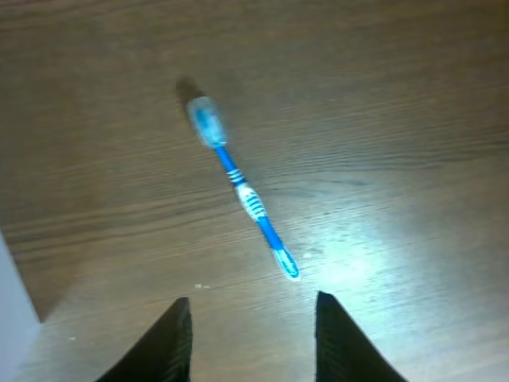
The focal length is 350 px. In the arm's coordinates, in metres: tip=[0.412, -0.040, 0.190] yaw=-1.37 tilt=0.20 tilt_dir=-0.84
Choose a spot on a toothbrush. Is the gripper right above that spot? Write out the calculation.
Toothbrush: at (203, 111)
Spot straight below the gripper: (199, 155)
Gap right in the picture ≈ 0.003 m
Gap up in the picture ≈ 0.036 m
Picture right, in the arm's axes = (cos(yaw), sin(yaw)) = (cos(-1.37), sin(-1.37)) = (0.199, -0.980)
Picture up, in the arm's axes = (-sin(yaw), cos(yaw)) = (0.980, 0.199)
Move = gap right × picture right + gap up × picture up = 0.003 × (0.199, -0.980) + 0.036 × (0.980, 0.199) = (0.036, 0.004) m
Target = tip + move = (0.412, -0.040) + (0.036, 0.004) = (0.448, -0.036) m
Length of the move = √(0.036² + 0.004²) = 0.036 m
Lined up (within 0.02 m)? 0.036 ≥ 0.02, so no
